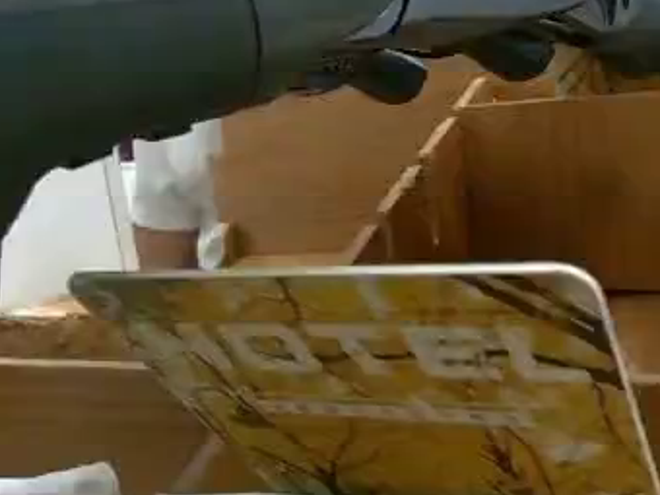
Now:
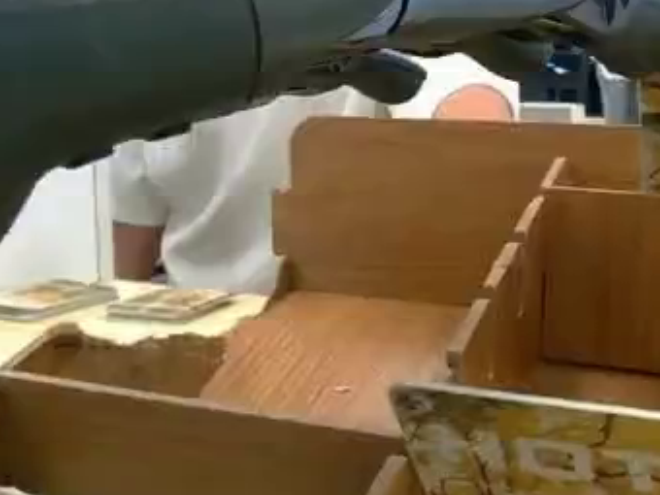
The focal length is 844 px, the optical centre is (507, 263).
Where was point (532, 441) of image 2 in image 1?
[234, 328]
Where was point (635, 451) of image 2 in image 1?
[337, 323]
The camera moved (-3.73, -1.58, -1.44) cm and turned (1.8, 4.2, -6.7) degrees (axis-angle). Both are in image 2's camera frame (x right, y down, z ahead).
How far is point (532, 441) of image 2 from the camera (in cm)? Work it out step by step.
In image 1: (234, 328)
Lens distortion: small
With the camera's turn undone = (234, 328) rotated by (-1.8, -4.2, 6.7) degrees = (156, 320)
Disparity in x = 156 − 532 = -376 px
Pixels from centre = 156 − 507 = -351 px
Depth = (focal length × move right − pixels from centre × move ahead) ÷ disparity = (844 × (-3.73) − (-351) × (-1.44)) ÷ (-376) = (-3148.12 − 505.44) ÷ (-376) = -3653.56 ÷ (-376) = 9.7 cm
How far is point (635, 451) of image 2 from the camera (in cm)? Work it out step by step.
In image 1: (337, 323)
Lens distortion: small
With the camera's turn undone = (337, 323) rotated by (-1.8, -4.2, 6.7) degrees = (264, 327)
Disparity in x = 264 − 635 = -371 px
Pixels from centre = 264 − 507 = -243 px
Depth = (focal length × move right − pixels from centre × move ahead) ÷ disparity = (844 × (-3.73) − (-243) × (-1.44)) ÷ (-371) = (-3148.12 − 349.92) ÷ (-371) = -3498.04 ÷ (-371) = 9.4 cm
